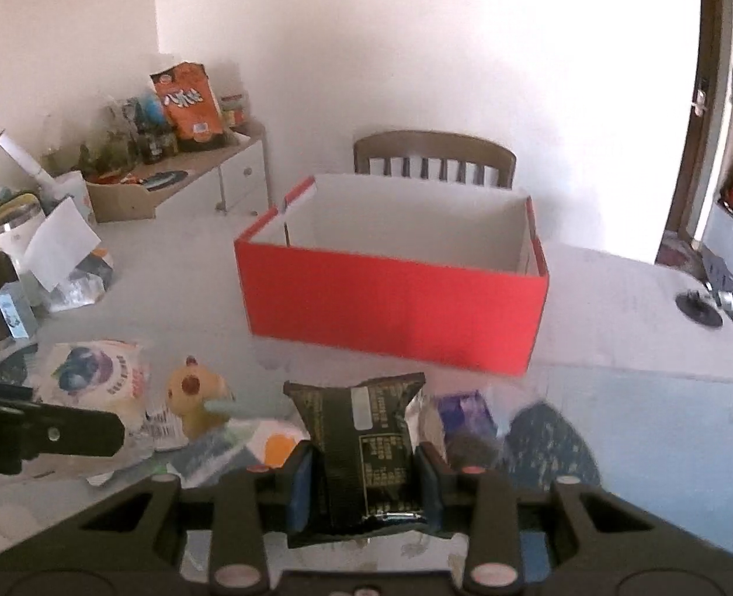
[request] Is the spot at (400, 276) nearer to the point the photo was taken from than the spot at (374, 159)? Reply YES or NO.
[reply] YES
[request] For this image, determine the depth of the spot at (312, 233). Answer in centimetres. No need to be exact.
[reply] Roughly 57 cm
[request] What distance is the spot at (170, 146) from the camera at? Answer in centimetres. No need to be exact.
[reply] Roughly 107 cm
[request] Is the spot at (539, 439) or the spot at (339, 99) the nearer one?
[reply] The spot at (539, 439)
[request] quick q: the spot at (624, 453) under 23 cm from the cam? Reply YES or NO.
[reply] NO
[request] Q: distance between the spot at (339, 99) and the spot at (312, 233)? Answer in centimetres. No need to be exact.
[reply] Roughly 77 cm
